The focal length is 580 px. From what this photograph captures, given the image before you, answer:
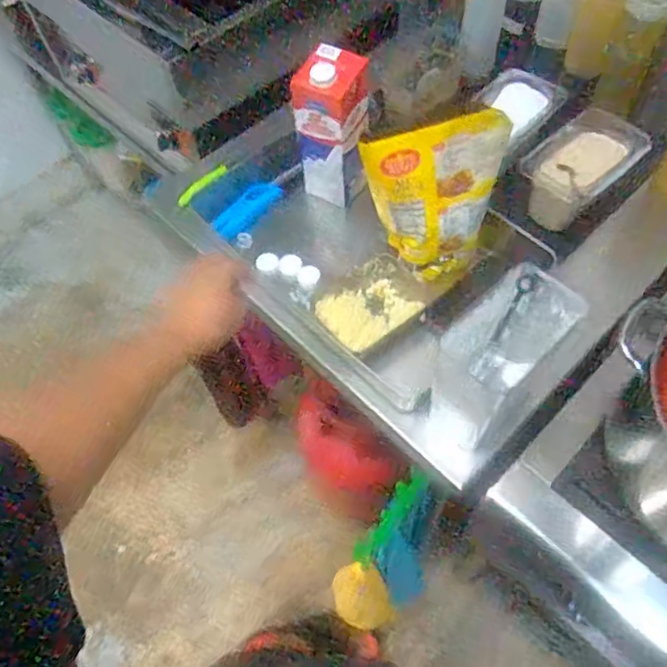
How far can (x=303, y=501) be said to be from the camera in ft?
4.49

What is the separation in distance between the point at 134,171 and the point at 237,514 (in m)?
0.91

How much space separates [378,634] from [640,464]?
0.77 m

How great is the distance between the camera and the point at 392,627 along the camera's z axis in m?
1.21

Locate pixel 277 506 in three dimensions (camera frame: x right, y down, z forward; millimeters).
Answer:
(-133, 410, 1377)

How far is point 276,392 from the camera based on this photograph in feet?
4.71

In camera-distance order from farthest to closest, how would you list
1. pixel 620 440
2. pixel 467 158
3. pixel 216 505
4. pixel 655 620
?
pixel 216 505, pixel 655 620, pixel 620 440, pixel 467 158

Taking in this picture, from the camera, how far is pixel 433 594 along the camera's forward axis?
1218mm

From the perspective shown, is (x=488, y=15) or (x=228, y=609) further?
(x=228, y=609)

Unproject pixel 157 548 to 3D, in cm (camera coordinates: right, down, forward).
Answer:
(-40.5, 49.7, 134.2)

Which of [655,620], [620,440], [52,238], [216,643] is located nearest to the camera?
[620,440]

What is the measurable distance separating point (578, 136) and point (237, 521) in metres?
1.08

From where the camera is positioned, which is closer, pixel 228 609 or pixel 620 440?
pixel 620 440

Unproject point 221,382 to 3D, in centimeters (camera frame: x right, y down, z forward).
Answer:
(-27.8, 12.1, 144.3)

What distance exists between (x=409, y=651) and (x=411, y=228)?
0.94 m

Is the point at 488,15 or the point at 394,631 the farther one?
the point at 394,631

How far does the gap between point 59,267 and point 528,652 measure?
5.144 feet

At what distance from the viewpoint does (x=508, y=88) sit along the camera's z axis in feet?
2.72

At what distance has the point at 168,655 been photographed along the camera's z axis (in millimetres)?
1241

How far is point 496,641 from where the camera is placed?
1.17 metres

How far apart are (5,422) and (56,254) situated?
0.51m

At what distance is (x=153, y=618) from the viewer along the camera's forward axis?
1276 mm

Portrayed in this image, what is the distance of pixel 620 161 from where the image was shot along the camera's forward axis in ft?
2.44
